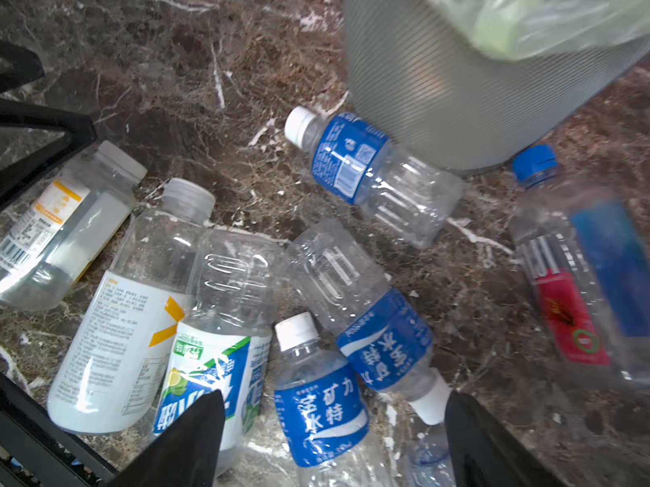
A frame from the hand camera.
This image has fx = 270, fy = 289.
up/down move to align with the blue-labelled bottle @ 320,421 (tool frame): down 8.7 cm
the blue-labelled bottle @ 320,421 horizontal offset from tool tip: left 0.7 cm
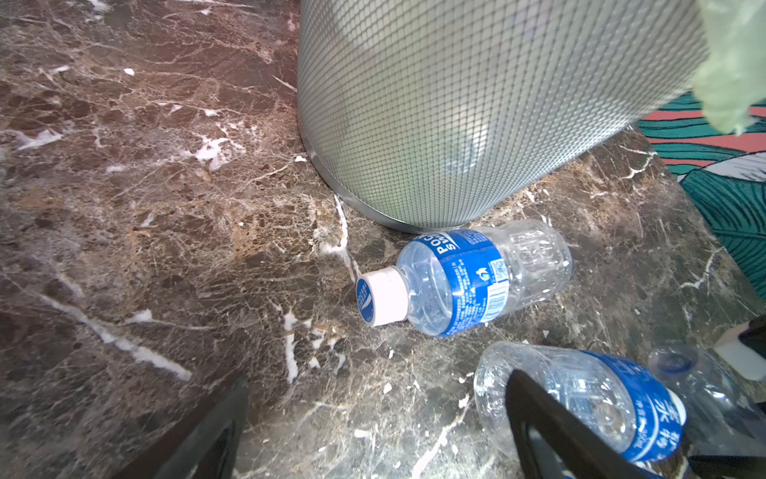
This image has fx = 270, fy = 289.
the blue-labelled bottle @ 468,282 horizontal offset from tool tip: right 5.6 cm
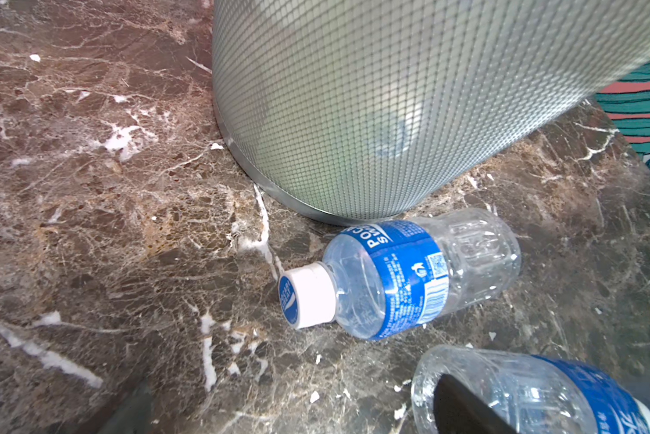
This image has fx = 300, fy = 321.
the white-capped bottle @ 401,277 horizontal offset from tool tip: right 6.0 cm
